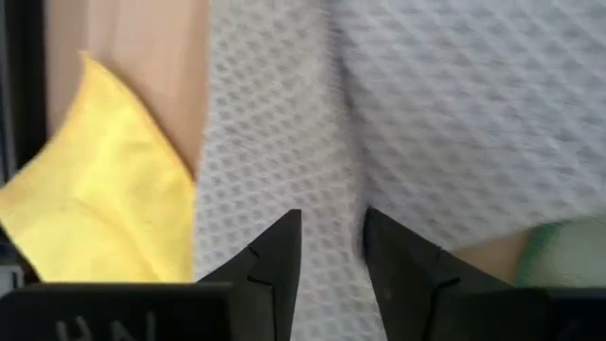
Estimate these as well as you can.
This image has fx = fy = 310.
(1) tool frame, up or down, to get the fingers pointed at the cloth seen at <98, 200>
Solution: Down.
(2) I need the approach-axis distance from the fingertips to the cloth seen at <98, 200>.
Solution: 7.2 centimeters.
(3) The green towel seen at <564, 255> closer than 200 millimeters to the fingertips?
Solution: Yes.
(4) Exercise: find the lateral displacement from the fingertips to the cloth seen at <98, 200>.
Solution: Left by 13.7 centimeters.
